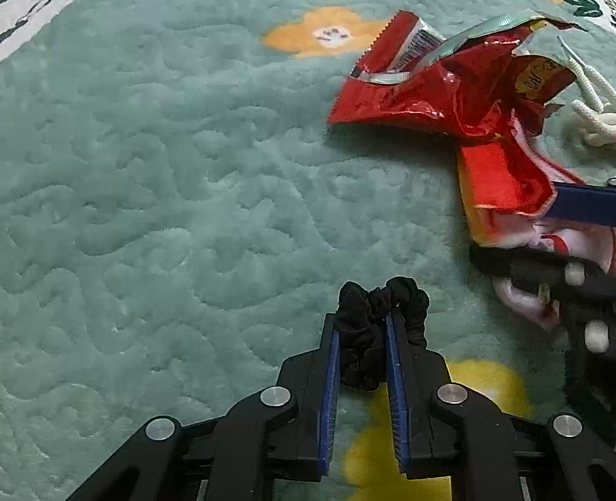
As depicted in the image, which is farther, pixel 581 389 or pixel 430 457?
pixel 581 389

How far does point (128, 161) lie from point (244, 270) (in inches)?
2.98

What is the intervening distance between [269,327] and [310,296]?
18 mm

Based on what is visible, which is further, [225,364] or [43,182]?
[43,182]

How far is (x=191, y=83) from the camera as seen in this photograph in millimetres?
172

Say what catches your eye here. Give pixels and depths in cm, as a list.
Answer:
- black scrunchie (382,307): 11.3 cm
- blanket (117,185): 14.5 cm

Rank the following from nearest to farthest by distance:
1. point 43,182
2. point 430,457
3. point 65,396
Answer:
point 430,457, point 65,396, point 43,182

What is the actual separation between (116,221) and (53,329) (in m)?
0.052

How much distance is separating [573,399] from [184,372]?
0.496 feet

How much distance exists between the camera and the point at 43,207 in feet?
0.455

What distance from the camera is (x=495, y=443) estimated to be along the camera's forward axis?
5.8 cm

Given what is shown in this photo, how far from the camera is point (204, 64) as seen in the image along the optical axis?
0.180m

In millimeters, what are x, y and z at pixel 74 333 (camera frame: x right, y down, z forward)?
(-91, 32, 121)

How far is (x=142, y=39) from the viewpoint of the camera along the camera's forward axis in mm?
188

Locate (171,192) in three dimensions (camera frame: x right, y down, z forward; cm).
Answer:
(-5.7, -2.3, 14.6)

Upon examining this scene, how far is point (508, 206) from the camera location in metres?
0.118

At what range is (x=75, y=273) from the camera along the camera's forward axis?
0.425ft

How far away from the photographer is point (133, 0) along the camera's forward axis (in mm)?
210
